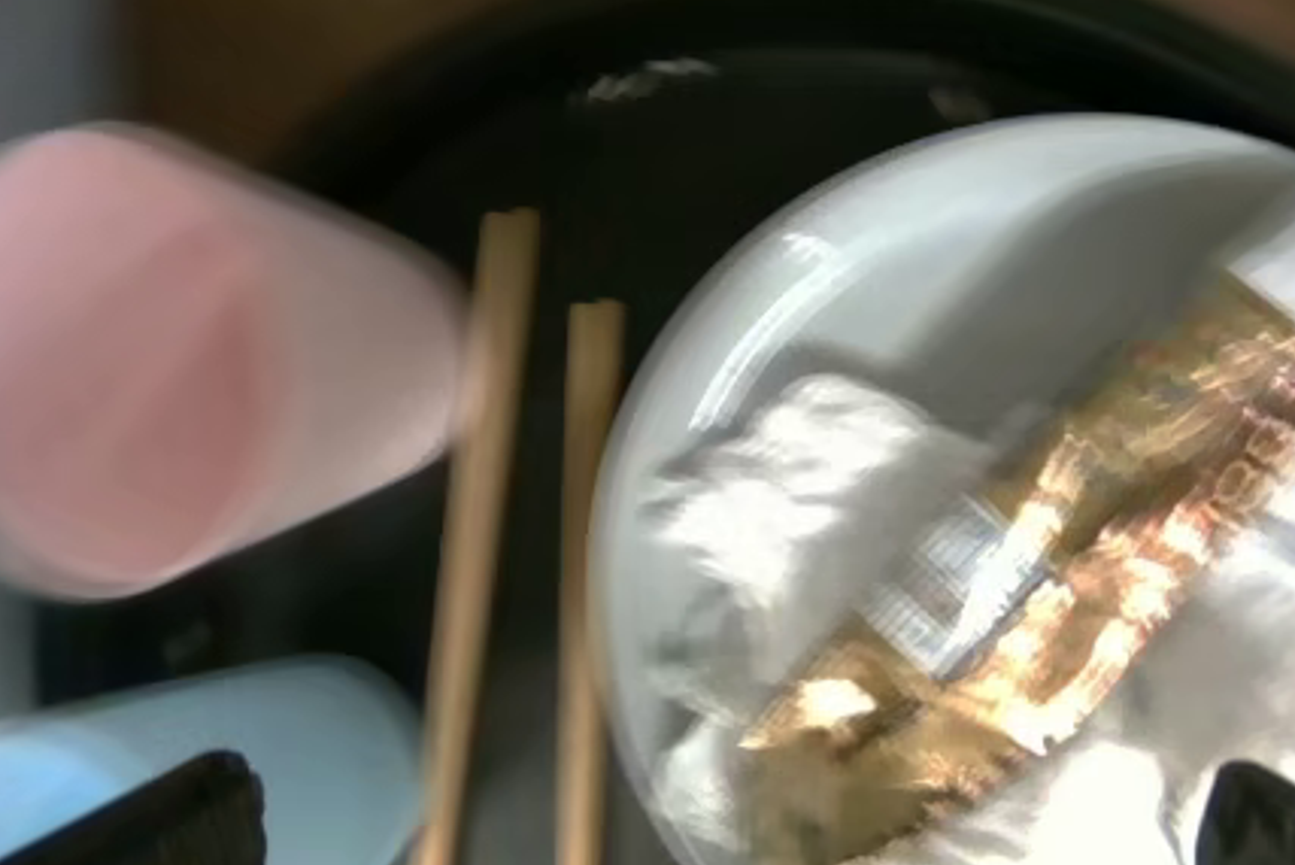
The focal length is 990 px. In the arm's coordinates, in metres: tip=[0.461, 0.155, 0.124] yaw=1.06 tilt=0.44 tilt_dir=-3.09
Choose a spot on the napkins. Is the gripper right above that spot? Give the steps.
Napkins: at (765, 559)
Where the gripper would land: (867, 579)
Offset right in the image ≈ -0.023 m
Offset up in the image ≈ 0.003 m
Image right, in the arm's axes = (cos(yaw), sin(yaw)) = (cos(1.06), sin(1.06)) = (0.489, 0.872)
Image up, in the arm's axes = (-sin(yaw), cos(yaw)) = (-0.872, 0.489)
Move = offset right × image right + offset up × image up = -0.023 × (0.489, 0.872) + 0.003 × (-0.872, 0.489) = (-0.014, -0.019) m
Goal = tip + move = (0.461, 0.155) + (-0.014, -0.019) = (0.447, 0.136) m
Length of the move = √((-0.014)² + (-0.019)²) = 0.024 m
Lined up (within 0.02 m)? 0.024 ≥ 0.02, so no
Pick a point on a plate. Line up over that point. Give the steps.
Plate: at (1038, 238)
Where the gripper would land: (867, 579)
Offset right in the image ≈ 0.033 m
Offset up in the image ≈ 0.071 m
Image right, in the arm's axes = (cos(yaw), sin(yaw)) = (cos(1.06), sin(1.06)) = (0.489, 0.872)
Image up, in the arm's axes = (-sin(yaw), cos(yaw)) = (-0.872, 0.489)
Move = offset right × image right + offset up × image up = 0.033 × (0.489, 0.872) + 0.071 × (-0.872, 0.489) = (-0.046, 0.063) m
Goal = tip + move = (0.461, 0.155) + (-0.046, 0.063) = (0.415, 0.218) m
Length of the move = √((-0.046)² + 0.063²) = 0.078 m
Lined up before the move (within 0.02 m)? 0.078 ≥ 0.02, so no
